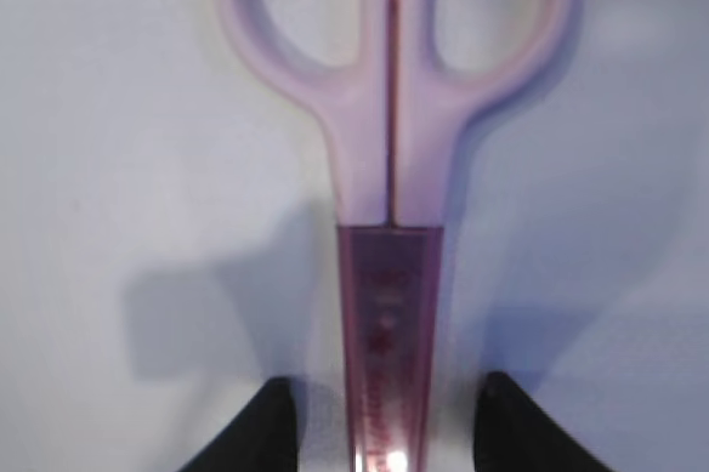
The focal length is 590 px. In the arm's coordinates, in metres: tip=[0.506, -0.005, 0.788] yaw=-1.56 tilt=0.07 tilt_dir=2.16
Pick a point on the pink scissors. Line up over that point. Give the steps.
Pink scissors: pixel (389, 243)
Spot straight below the gripper: (383, 392)
Offset right in the image ≈ 0.000 m
Offset up in the image ≈ 0.035 m
Image right, in the arm's axes = (cos(yaw), sin(yaw)) = (cos(-1.56), sin(-1.56)) = (0.011, -1.000)
Image up, in the arm's axes = (-sin(yaw), cos(yaw)) = (1.000, 0.011)
Move = offset right · image right + offset up · image up = 0.000 · (0.011, -1.000) + 0.035 · (1.000, 0.011) = (0.035, 0.000) m
New position = tip + move = (0.506, -0.005) + (0.035, 0.000) = (0.541, -0.005) m
Length of the move = √(0.035² + 0.000²) = 0.035 m
Already lined up (within 0.02 m)? 0.035 ≥ 0.02, so no
